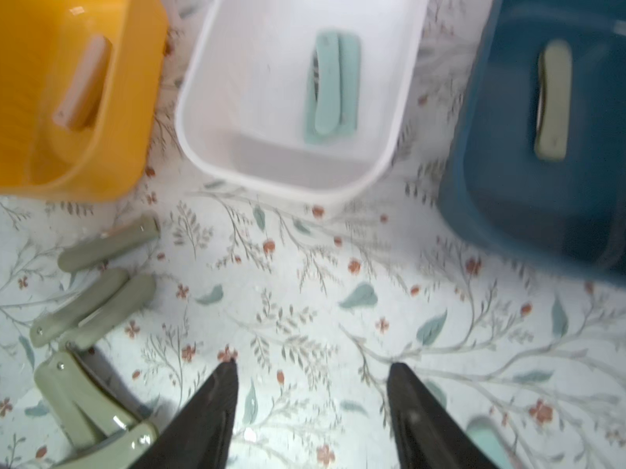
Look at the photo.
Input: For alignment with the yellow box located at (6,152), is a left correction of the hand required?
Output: yes
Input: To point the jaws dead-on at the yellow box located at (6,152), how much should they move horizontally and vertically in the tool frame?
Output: You'd move 0.31 meters to the left and 0.04 meters up.
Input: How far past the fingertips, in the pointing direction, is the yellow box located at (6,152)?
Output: 0.20 meters or so.
